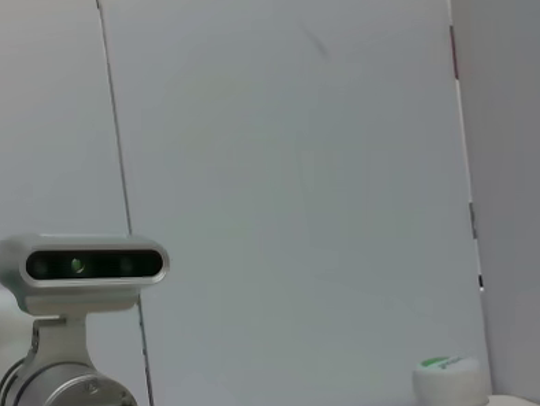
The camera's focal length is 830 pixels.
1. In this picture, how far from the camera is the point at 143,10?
85.6 cm
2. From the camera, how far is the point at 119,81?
84.8 cm
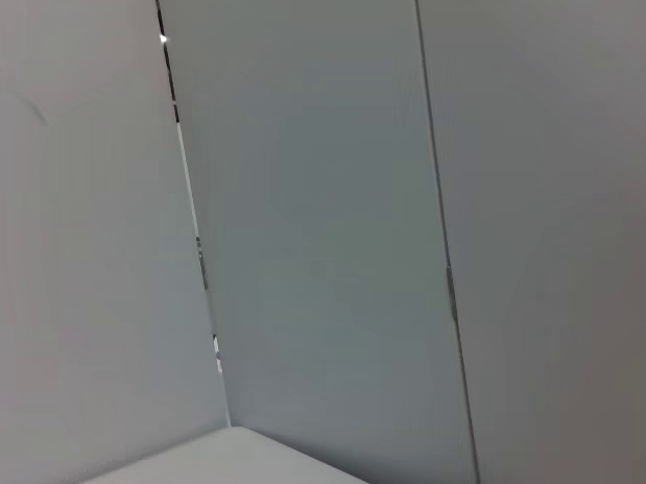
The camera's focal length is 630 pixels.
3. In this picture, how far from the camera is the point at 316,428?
69.3 cm
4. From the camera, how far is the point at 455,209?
48.8 cm
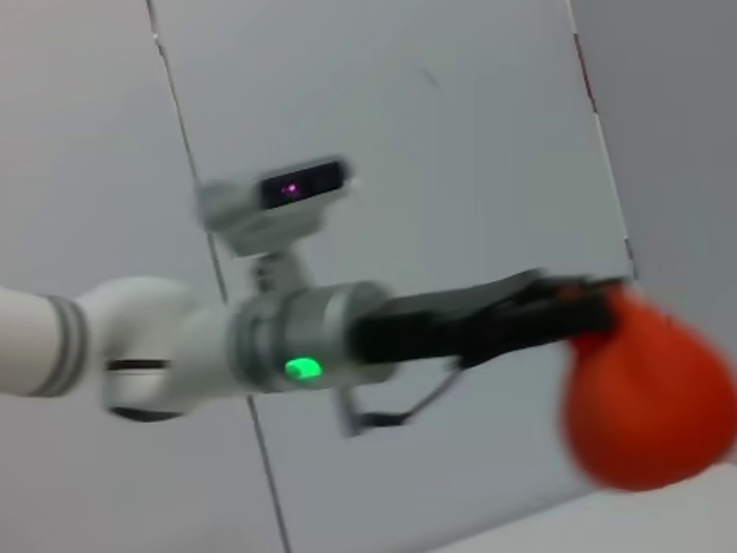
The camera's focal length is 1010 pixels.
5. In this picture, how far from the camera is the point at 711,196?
86.9 cm
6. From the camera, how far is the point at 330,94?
91.4 cm
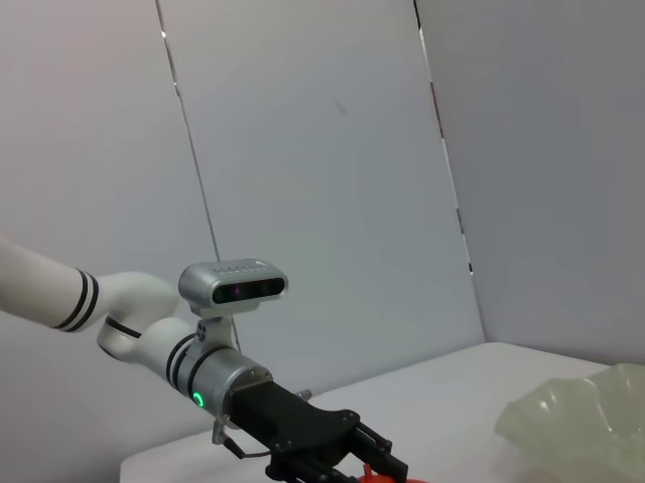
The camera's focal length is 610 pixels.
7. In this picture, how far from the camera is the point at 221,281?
51.4 cm
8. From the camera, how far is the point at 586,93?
72.0 cm
